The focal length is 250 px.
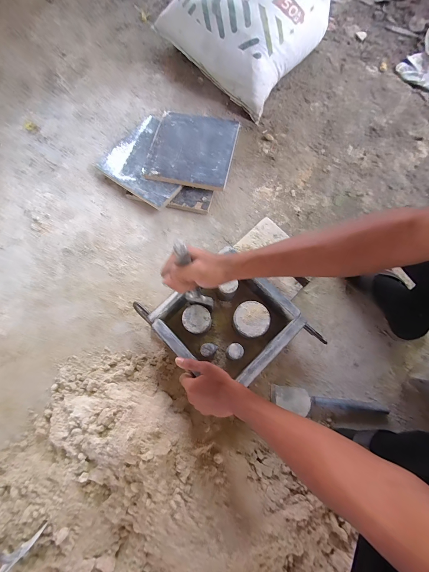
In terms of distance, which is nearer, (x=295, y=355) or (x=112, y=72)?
(x=295, y=355)

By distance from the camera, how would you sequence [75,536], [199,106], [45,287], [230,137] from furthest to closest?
1. [199,106]
2. [230,137]
3. [45,287]
4. [75,536]

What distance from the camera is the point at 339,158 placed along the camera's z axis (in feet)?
2.468

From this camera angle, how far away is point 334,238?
33.6 centimetres

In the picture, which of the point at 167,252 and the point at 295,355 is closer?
the point at 295,355

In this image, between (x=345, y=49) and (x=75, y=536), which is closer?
(x=75, y=536)

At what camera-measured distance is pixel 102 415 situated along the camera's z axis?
0.500m

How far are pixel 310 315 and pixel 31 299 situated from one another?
2.372 ft

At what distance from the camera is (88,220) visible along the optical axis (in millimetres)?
701

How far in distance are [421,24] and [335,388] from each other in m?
1.362

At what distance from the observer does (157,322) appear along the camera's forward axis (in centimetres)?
52.0

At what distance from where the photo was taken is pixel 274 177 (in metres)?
0.741

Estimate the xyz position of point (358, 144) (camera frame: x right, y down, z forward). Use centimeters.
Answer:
(44.4, -43.6, 76.3)

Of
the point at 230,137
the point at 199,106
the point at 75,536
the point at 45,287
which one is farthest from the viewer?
the point at 199,106

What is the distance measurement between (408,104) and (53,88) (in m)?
1.186

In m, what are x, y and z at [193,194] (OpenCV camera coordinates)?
(-0.058, -0.260, 0.706)

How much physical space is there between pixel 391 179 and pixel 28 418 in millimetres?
1151

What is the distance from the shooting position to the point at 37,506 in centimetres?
47.1

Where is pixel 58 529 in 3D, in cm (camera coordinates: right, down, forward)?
(-28.6, 44.6, 45.6)

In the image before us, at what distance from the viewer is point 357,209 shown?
0.704 meters

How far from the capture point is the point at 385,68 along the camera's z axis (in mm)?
855

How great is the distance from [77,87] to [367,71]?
987 millimetres

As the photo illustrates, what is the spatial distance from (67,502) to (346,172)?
1036 mm
